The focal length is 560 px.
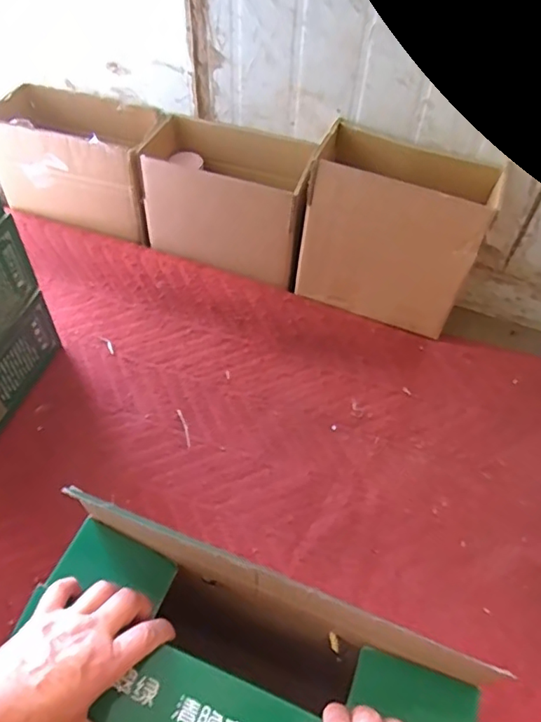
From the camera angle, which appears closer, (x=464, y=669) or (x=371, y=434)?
(x=464, y=669)

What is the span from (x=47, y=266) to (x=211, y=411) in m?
0.43

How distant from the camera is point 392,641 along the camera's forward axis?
0.44 m

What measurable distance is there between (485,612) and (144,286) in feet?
2.40

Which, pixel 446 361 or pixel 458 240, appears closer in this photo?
pixel 458 240

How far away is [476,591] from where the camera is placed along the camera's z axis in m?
0.75

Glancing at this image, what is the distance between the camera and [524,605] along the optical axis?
0.73m

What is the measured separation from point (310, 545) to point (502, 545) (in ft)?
0.89

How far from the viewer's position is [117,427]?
0.87 metres

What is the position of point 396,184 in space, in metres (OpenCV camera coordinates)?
(0.174, -0.243, 0.767)

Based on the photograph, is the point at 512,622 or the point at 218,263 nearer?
the point at 512,622

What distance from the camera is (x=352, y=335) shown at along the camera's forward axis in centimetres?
96.5

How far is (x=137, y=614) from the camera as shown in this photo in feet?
1.39

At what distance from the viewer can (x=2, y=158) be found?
0.97 metres

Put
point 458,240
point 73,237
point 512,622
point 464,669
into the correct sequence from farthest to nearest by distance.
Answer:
point 73,237
point 458,240
point 512,622
point 464,669

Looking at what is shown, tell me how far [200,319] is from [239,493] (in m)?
0.32

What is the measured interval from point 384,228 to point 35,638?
0.68 m

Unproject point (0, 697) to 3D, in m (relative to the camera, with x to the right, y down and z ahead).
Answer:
(-0.166, 0.206, 0.341)

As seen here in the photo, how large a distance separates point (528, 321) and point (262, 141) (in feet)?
1.94

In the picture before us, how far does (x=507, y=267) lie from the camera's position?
3.210 ft

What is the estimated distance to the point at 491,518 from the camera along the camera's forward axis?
2.633ft

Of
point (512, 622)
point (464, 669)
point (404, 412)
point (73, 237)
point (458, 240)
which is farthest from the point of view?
point (73, 237)

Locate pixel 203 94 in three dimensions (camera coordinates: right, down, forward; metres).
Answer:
(-0.113, -0.451, 0.942)
